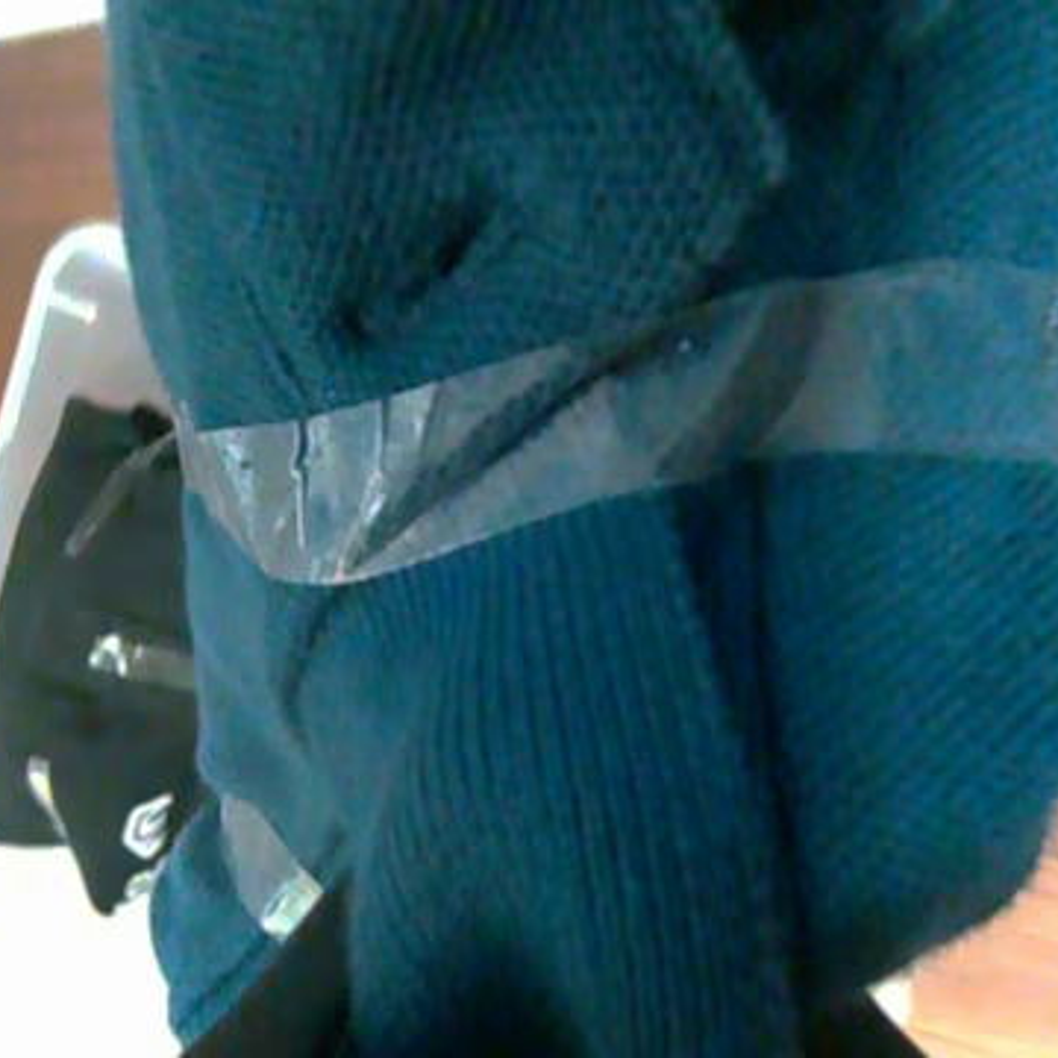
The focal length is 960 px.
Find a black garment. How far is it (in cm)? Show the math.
Pixel: (89, 700)
Edge pixels: (85, 888), (108, 409)
Span in the image = sqrt((108 - 85)^2 + (888 - 409)^2) = 480 px
Real span: about 19.6 cm
Depth = focal length * real span / span in the image = 960 * 19.6 / 480 = 39.2 cm
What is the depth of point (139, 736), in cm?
36.0
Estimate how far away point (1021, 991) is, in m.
0.34
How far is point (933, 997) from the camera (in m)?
0.35
